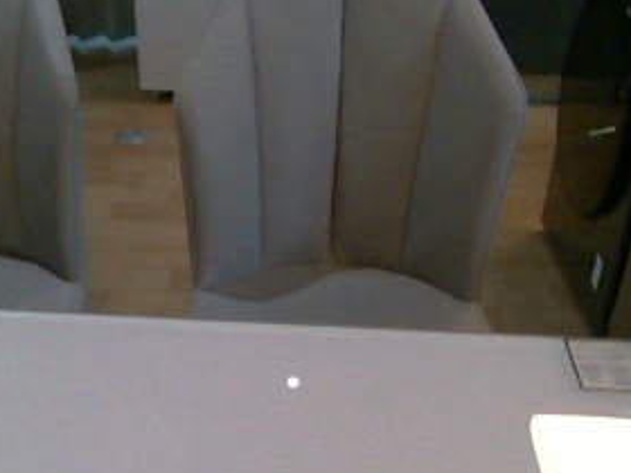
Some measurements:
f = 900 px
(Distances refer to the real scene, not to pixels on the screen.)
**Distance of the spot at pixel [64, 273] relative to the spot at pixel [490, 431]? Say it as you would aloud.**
ninety-one centimetres

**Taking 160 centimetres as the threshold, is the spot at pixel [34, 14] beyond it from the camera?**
no

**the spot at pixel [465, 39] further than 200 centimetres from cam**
no

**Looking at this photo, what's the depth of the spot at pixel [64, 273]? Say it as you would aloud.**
one hundred forty-two centimetres

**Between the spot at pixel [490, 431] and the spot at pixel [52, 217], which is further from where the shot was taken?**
the spot at pixel [52, 217]

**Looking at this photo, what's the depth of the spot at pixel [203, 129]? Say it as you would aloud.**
one hundred twenty-five centimetres

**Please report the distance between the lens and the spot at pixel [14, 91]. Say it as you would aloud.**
one hundred twenty-nine centimetres

